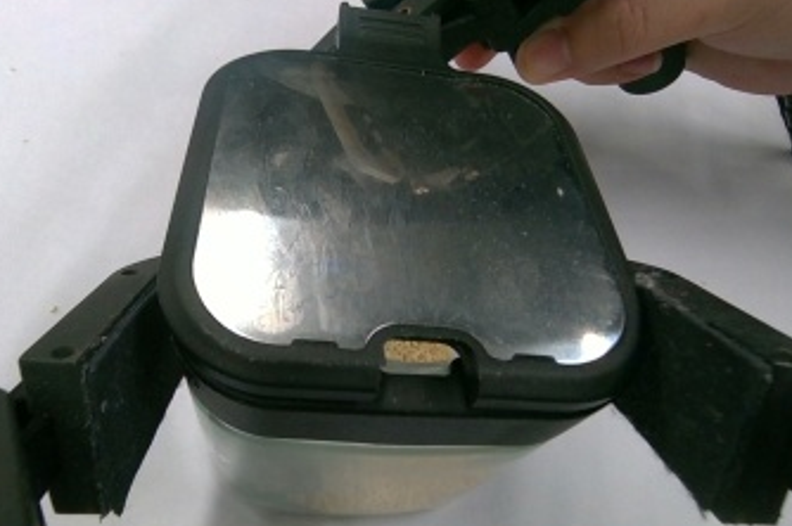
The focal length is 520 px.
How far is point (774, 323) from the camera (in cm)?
19.3
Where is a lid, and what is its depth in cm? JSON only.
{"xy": [392, 216], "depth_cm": 7.8}
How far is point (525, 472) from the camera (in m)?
0.15
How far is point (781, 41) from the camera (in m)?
0.15
